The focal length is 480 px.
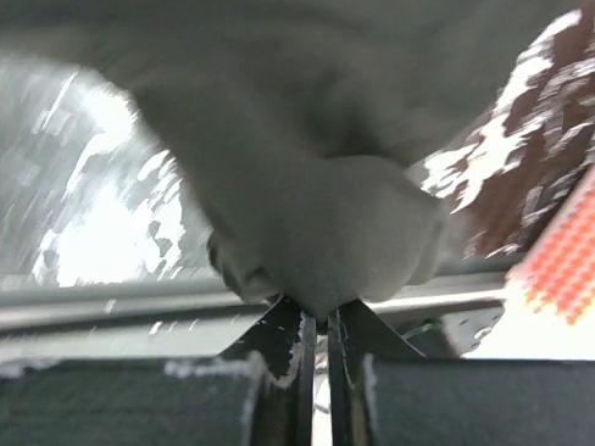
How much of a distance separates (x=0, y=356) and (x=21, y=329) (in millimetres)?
21

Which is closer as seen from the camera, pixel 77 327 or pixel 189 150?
pixel 189 150

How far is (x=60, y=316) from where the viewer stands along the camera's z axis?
0.265 metres

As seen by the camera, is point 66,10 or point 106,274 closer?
point 66,10

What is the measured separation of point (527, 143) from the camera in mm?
298

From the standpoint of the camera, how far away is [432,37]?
0.223m

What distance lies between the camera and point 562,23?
244 millimetres

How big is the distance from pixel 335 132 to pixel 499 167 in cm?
14.2

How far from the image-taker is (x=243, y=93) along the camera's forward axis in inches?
7.77

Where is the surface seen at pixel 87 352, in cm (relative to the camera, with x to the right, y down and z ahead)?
(-12.3, 7.6, 28.8)

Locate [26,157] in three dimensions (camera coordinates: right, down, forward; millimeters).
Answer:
(-111, -27, 201)

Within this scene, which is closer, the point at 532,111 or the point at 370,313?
the point at 370,313

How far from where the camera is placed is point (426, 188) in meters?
0.294

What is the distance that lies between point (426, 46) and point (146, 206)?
156 mm

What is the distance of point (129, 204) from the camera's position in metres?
0.232

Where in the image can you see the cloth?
(323, 227)

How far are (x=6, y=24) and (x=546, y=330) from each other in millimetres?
384

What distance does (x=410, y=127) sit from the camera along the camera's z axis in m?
0.244
